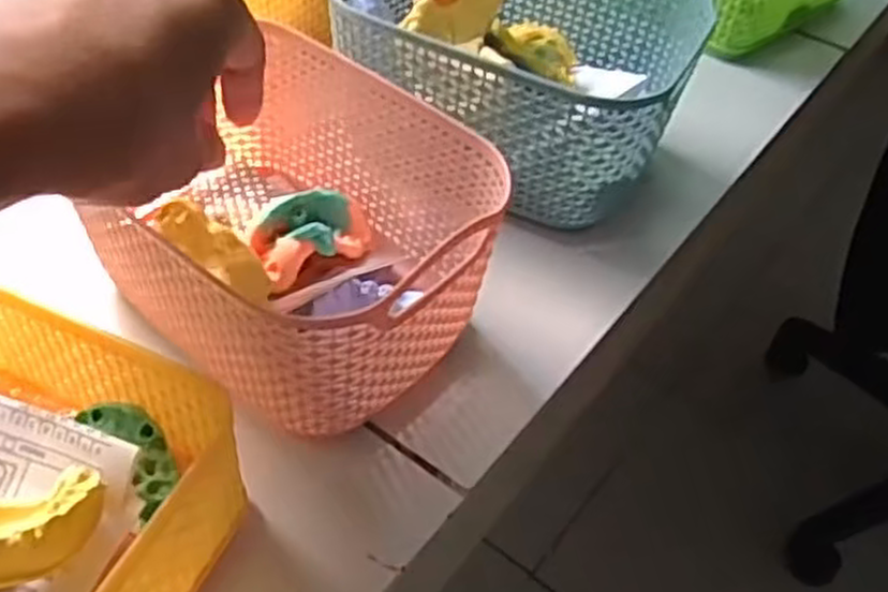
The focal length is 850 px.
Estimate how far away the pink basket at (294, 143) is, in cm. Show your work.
Edge pixels: (439, 110), (189, 363)
Actual size ~ 14.3 cm
Size in the image = sqrt((439 - 189)**2 + (363 - 110)**2) = 356 px
Depth = focal length * actual size / size in the image = 850 * 14.3 / 356 = 34.1 cm
